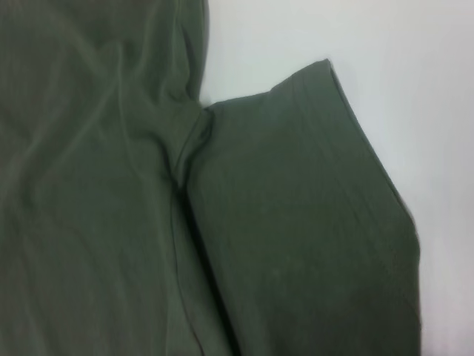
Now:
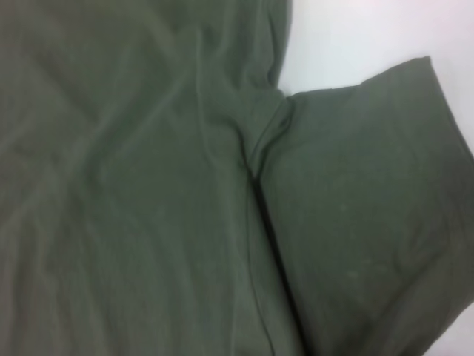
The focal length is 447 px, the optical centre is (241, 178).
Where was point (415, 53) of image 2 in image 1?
[319, 56]
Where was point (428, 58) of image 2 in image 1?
[327, 61]
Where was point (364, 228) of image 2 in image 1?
[282, 229]
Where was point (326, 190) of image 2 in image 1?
[246, 195]
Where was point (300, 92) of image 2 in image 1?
[218, 101]
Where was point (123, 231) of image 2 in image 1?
[58, 250]
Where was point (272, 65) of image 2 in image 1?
[190, 77]
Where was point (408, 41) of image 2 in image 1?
[313, 47]
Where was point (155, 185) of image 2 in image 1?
[87, 203]
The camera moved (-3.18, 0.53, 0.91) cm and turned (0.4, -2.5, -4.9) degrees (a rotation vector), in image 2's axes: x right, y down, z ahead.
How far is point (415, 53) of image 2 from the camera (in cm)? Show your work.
Same point in image 1: (319, 56)
Lens distortion: small
With the camera's turn undone = (319, 56) rotated by (-0.4, 2.5, 4.9) degrees = (349, 66)
Parallax in x = 349 - 415 = -66 px
Pixels from centre = 349 - 241 = 108 px
Depth = (focal length * move right - pixels from centre * move ahead) / parallax = (447 * (-3.18) - 108 * 0.91) / (-66) = (-1421.46 - 98.28) / (-66) = -1519.74 / (-66) = 23.0 cm
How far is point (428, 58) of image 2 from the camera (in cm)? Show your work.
Same point in image 1: (327, 61)
Lens distortion: small
With the camera's turn undone = (327, 61) rotated by (-0.4, 2.5, 4.9) degrees = (357, 72)
Parallax in x = 357 - 428 = -71 px
Pixels from centre = 357 - 241 = 116 px
Depth = (focal length * move right - pixels from centre * move ahead) / parallax = (447 * (-3.18) - 116 * 0.91) / (-71) = (-1421.46 - 105.56) / (-71) = -1527.02 / (-71) = 21.5 cm
